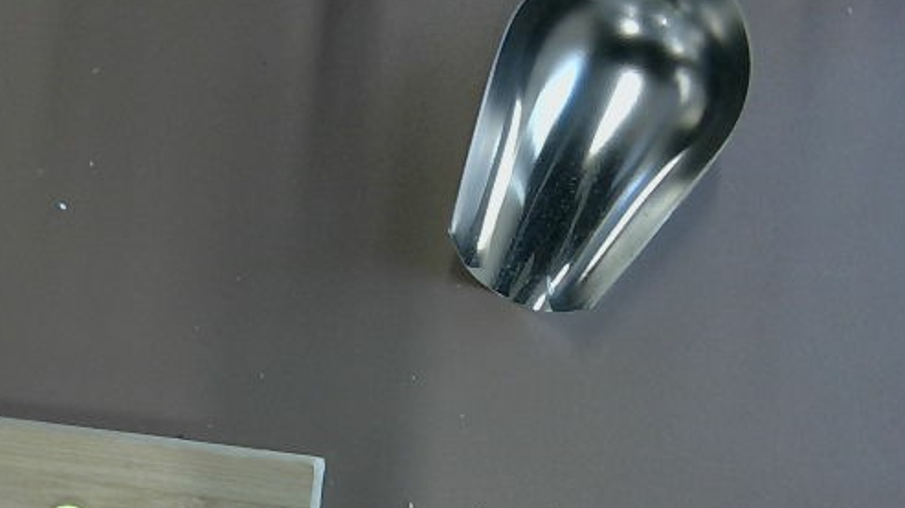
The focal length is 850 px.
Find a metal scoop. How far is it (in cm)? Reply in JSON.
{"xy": [614, 101], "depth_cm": 34.6}
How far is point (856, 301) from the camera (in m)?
0.361
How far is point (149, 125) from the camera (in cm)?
38.6
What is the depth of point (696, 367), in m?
0.365
